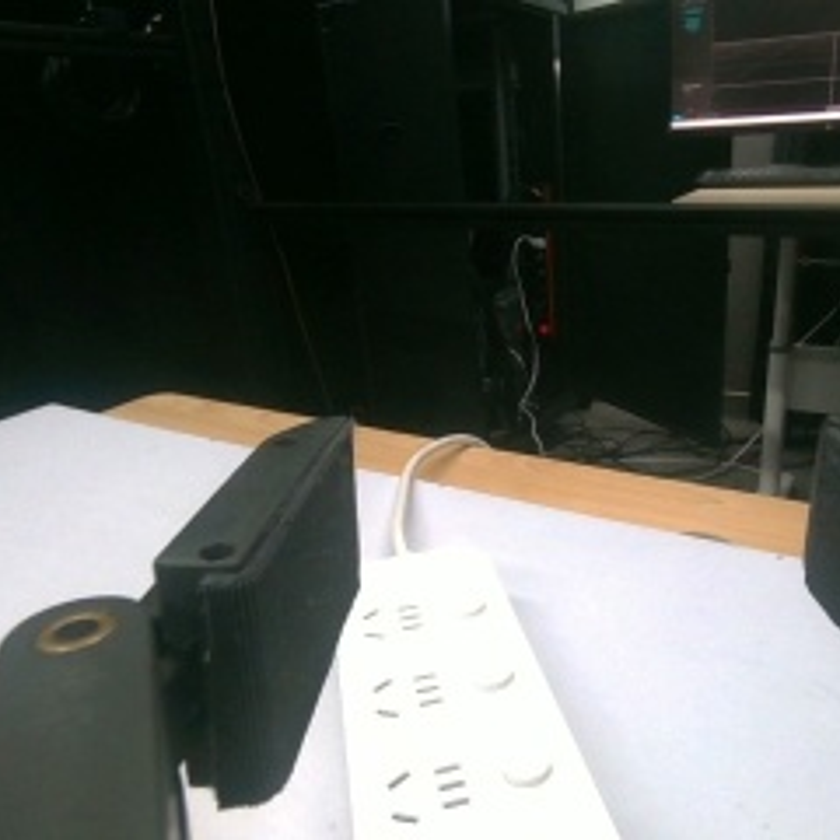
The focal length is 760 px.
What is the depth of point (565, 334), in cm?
235.7
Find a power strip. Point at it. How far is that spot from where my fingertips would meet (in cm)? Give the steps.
Where the fingertips would meet: pixel (563, 478), depth ~ 11.2 cm
Power strip: pixel (460, 743), depth ~ 23.0 cm
Ahead = object depth - fingertip depth = 23.0 - 11.2 = 11.8 cm
Right of the fingertips ~ -2.2 cm
Down from the fingertips ~ 8.9 cm
Straight-line distance = sqrt(ahead**2 + right**2 + down**2) = sqrt(11.8**2 + (-2.2)**2 + 8.9**2) = 14.9 cm
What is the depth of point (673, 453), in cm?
215.0
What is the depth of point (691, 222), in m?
1.11
